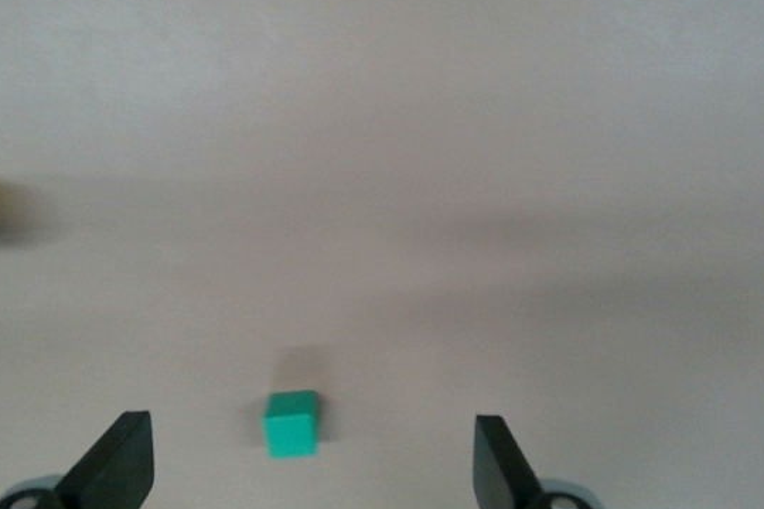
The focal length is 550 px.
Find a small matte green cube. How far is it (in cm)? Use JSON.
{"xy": [290, 417], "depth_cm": 55.5}
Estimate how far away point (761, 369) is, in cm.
60.4
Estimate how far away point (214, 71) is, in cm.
52.5
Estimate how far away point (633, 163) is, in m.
0.55
